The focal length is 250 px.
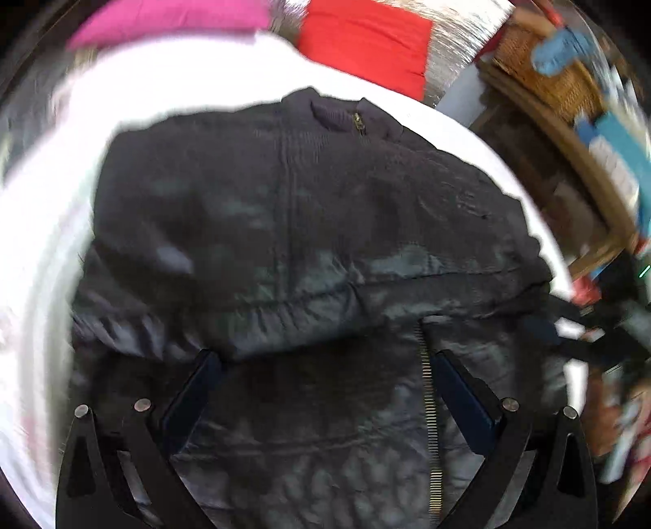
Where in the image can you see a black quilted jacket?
(309,228)

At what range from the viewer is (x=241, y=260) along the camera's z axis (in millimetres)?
127

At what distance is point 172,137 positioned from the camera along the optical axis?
154 millimetres

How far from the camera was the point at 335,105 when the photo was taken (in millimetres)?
246

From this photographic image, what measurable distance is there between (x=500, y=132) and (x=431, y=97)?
1.173 feet

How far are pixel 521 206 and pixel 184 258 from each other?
0.413 metres

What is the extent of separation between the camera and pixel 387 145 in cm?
21.3

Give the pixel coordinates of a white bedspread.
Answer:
(53, 228)

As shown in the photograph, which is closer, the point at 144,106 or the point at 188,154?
the point at 188,154

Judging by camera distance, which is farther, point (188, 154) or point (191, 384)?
point (188, 154)

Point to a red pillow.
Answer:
[366, 45]

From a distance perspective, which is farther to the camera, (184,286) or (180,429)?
(184,286)

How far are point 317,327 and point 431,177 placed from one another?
18.2 centimetres

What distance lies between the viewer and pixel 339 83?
346 millimetres

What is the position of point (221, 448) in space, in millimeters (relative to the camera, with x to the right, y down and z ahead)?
(-49, 80, 91)

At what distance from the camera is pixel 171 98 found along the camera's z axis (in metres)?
0.212

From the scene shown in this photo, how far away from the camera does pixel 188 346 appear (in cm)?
10.4

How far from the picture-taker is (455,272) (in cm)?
15.3

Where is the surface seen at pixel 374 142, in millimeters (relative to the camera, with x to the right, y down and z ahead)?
(47, -130, 207)

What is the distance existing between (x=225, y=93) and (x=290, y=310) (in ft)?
1.049
